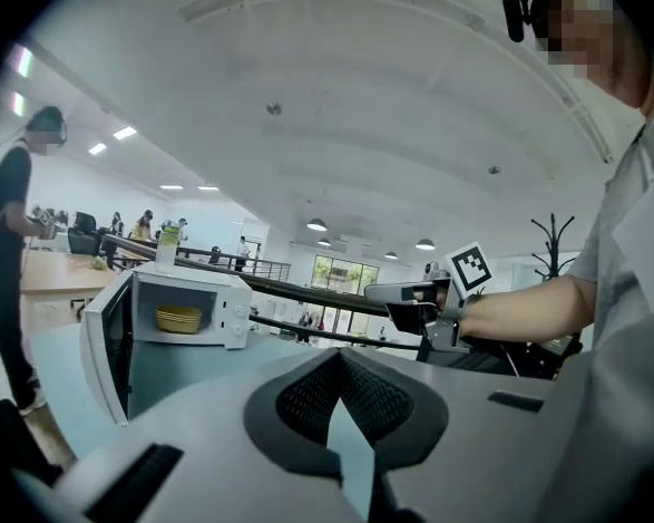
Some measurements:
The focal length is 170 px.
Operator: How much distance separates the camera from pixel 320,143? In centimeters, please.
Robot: 311
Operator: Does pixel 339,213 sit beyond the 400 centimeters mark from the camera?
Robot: Yep.
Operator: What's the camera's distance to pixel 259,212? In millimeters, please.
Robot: 4460
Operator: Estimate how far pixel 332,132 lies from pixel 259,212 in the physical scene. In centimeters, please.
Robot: 282
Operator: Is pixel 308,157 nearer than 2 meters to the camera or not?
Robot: Nope.
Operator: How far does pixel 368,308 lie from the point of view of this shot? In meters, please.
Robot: 0.88
